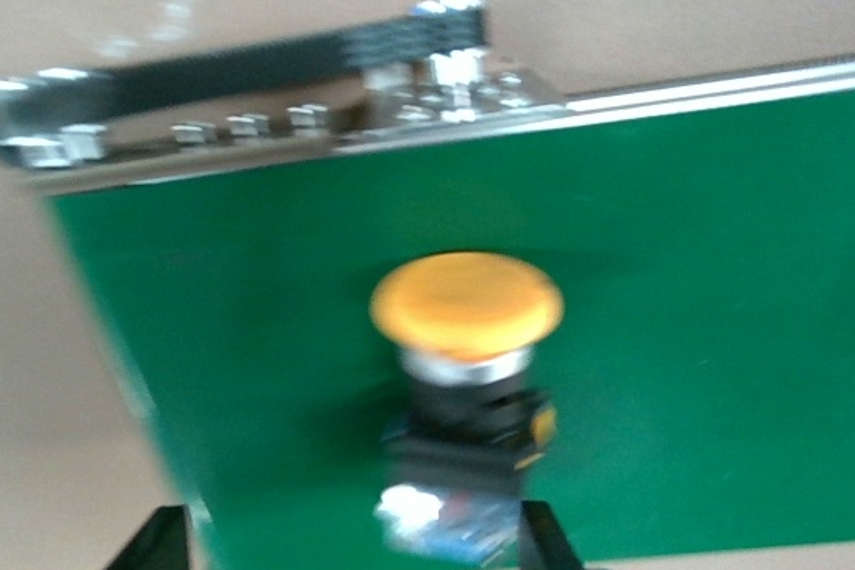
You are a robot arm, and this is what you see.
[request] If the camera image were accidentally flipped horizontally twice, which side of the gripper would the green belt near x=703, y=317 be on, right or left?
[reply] right
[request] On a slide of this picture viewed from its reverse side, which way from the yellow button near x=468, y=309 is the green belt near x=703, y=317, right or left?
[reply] left
